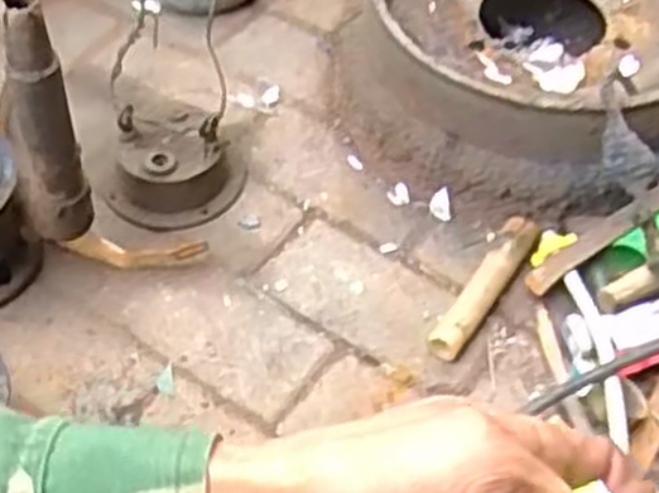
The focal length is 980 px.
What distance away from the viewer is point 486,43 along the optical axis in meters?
1.15

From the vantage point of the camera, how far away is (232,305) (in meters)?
1.05

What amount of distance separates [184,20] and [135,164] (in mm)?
311

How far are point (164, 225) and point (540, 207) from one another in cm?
40.8

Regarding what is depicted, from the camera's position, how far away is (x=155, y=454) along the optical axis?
0.866 ft

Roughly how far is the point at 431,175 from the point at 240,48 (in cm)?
33.7

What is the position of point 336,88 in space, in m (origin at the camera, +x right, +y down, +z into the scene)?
(0.005, -0.191, 1.208)

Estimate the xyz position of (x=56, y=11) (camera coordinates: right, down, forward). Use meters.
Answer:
(-0.390, -0.335, 1.370)

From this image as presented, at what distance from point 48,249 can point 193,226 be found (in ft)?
0.54

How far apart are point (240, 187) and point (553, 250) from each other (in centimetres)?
34.8

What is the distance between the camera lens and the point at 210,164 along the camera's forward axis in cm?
108.1

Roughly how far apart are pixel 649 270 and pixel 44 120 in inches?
23.33

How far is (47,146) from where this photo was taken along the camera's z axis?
2.950 ft

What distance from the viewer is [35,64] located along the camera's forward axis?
825 millimetres

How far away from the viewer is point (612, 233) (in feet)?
3.47

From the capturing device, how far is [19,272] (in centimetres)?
104.8

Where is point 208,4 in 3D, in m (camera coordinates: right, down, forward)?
(-0.162, -0.321, 1.304)

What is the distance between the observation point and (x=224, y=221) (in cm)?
110.4
